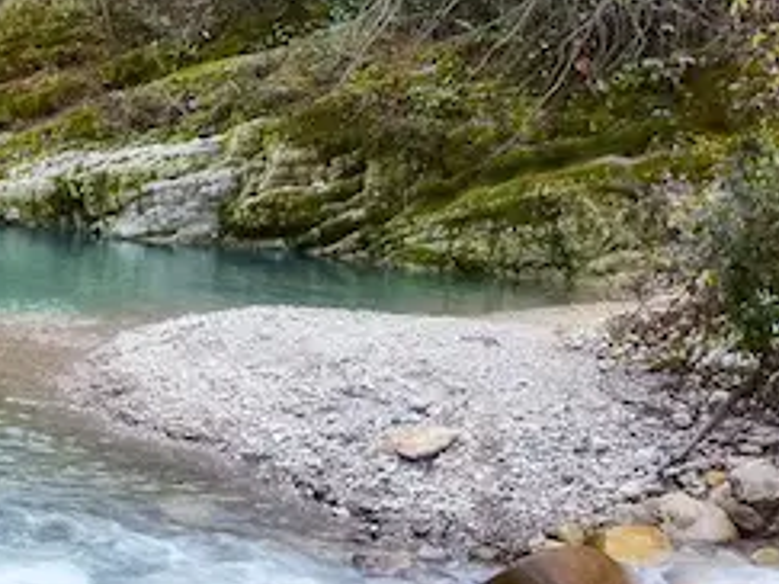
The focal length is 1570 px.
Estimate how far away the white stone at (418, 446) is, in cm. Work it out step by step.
Opposite edges: (387, 439), (460, 439)
Physical size ≈ 37.7 cm
Size in pixels = 460 - 387 = 73 px
Depth = focal length · physical size / size in pixels = 1570 · 37.7 / 73 = 810.8 cm
